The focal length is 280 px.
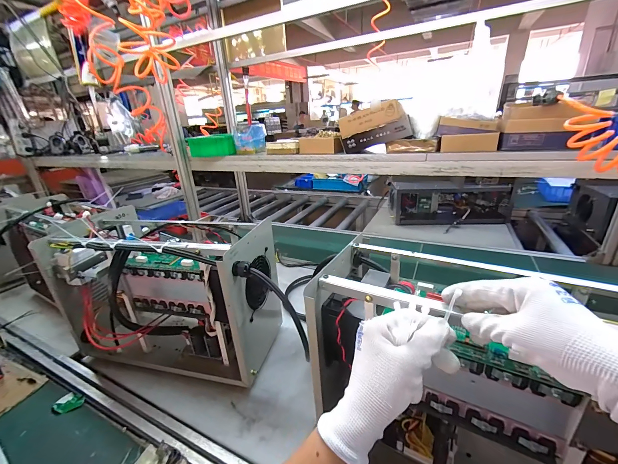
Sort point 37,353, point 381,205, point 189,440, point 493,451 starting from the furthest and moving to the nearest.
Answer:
point 381,205, point 37,353, point 189,440, point 493,451

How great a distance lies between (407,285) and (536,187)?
1834mm

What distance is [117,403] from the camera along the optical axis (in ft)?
1.937

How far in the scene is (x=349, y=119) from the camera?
807 mm

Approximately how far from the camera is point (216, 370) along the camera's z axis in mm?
610

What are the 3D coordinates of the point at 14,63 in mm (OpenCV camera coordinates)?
(-1745, -1000, 1633)

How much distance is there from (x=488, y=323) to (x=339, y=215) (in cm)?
176.1

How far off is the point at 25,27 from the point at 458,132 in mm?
1997

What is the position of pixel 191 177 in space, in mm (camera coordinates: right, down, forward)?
(-518, -240, 1211)

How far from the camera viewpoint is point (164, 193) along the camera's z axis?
8.031 feet

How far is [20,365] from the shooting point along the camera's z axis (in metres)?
0.665

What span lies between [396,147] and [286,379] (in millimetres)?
682

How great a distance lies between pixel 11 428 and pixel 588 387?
854 millimetres

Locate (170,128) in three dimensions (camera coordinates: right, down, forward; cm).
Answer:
(-56.6, -42.3, 112.1)

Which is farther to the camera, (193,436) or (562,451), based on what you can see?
(193,436)

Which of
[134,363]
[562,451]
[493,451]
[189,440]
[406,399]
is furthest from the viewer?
[134,363]

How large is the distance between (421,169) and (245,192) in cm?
103.8

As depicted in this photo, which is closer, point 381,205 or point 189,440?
point 189,440

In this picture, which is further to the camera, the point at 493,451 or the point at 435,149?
the point at 435,149

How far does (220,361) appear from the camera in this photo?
0.608 meters

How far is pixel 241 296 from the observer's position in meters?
0.506

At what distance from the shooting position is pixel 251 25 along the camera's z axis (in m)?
1.358

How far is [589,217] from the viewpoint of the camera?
1138 millimetres
